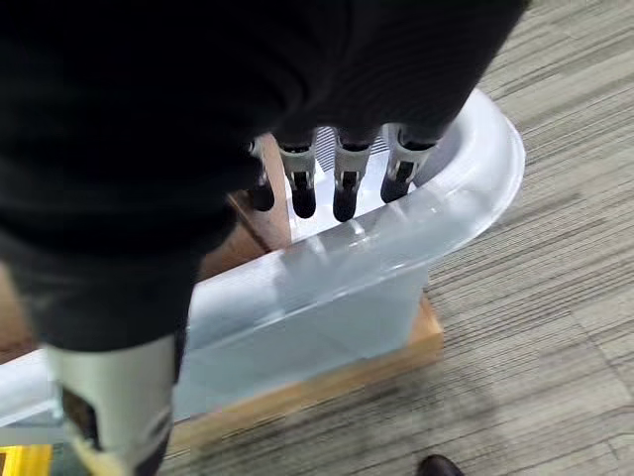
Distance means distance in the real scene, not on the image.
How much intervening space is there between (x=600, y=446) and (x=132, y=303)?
0.681 m

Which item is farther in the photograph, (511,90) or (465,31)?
(511,90)

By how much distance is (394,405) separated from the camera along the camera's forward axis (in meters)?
0.565

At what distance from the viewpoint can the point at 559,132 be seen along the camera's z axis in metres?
0.626

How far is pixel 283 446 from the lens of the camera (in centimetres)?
57.6

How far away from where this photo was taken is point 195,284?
0.268 feet

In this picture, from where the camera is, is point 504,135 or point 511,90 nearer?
point 504,135

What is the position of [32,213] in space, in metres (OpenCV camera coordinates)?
(-0.055, -0.008, 0.063)

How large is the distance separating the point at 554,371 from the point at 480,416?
0.474ft

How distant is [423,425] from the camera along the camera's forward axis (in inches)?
21.21

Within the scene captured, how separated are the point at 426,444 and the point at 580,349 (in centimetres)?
30.5

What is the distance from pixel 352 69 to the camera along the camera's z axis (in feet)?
0.210

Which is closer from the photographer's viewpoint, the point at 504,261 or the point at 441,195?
the point at 441,195

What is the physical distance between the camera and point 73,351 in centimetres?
6.7

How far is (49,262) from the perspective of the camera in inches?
2.72

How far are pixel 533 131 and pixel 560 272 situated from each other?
292 millimetres

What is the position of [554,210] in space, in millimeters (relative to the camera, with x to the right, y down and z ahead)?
(514, -85, 640)

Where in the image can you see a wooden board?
(327,382)
